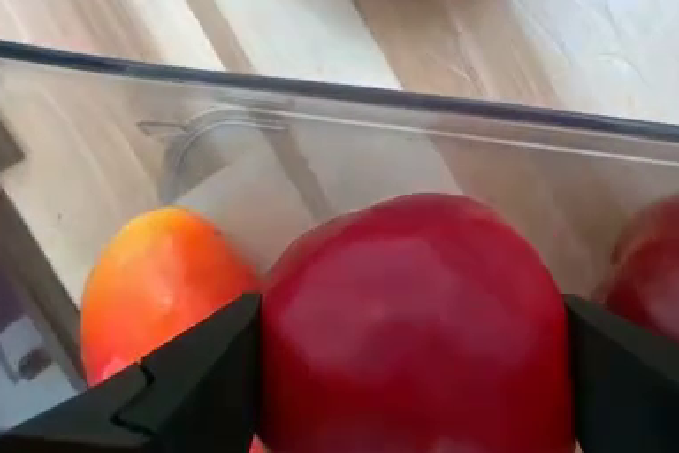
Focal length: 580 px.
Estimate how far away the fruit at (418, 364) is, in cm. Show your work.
Real span ≈ 4.9 cm
Edges: (264, 364), (566, 364)
Apparent span = 566 − 264 = 302 px
Distance from the camera = focal length × real span ÷ apparent span = 580 × 4.9 ÷ 302 = 9.4 cm
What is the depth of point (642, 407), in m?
0.076
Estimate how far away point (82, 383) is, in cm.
21.3
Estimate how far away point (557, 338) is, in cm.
9.3
